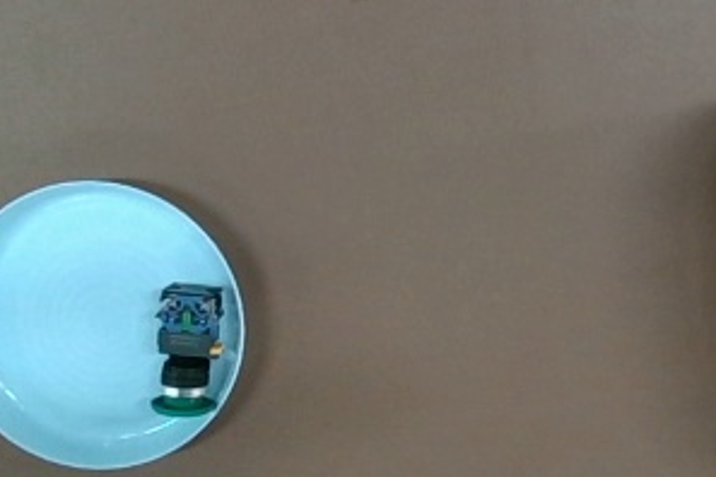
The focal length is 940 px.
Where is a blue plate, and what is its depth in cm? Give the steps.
Pixel: (59, 280)
Edges: (94, 181), (94, 468)
Apparent size = 468 - 181 = 287 px
Physical size ≈ 18.3 cm
Distance from the camera = focal length · physical size / apparent size = 940 · 18.3 / 287 = 59.9 cm
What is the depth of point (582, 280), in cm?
60.2
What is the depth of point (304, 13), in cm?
57.6
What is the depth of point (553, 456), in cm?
61.6
